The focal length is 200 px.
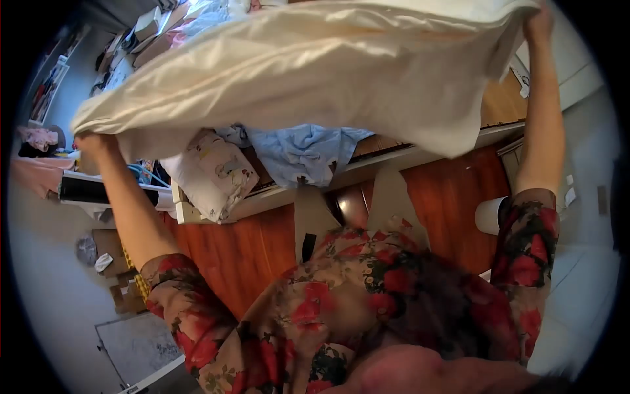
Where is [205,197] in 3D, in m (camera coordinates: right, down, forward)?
(-0.381, -0.024, 0.609)

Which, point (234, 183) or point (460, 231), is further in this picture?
point (460, 231)

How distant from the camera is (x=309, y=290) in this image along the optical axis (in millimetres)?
305

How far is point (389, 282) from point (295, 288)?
0.153 m

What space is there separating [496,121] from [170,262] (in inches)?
47.45

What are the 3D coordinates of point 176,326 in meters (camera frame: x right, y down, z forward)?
(-0.177, 0.152, 0.172)

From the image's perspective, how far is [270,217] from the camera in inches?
49.79

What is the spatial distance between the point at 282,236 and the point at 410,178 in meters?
0.871

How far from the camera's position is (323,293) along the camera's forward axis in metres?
0.300

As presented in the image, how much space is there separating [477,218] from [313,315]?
3.739ft

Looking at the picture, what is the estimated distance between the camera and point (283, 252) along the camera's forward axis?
1250 mm

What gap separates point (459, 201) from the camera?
936 millimetres

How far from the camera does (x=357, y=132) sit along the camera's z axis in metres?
0.690

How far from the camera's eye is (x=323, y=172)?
2.311 feet

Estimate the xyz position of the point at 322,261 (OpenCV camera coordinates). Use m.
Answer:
(0.008, 0.106, 0.368)

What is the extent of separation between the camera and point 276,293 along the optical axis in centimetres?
29.1

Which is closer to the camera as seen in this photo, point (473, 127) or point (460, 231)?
point (473, 127)

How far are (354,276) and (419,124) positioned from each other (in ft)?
1.491

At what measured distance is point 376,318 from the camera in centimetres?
22.8

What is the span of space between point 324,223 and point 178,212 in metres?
0.667
